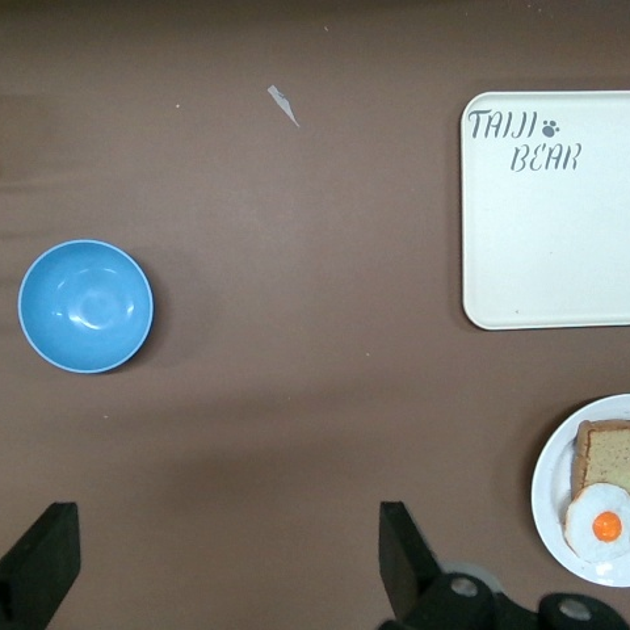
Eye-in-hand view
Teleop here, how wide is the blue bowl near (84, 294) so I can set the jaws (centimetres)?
~13.3 cm
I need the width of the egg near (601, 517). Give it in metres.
~0.085 m
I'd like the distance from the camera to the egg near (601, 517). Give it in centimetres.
~55.5 cm
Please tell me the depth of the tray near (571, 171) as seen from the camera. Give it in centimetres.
~57.1 cm
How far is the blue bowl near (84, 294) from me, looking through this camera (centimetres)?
~54.5 cm
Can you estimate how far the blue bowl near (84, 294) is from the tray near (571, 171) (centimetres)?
~56.0 cm
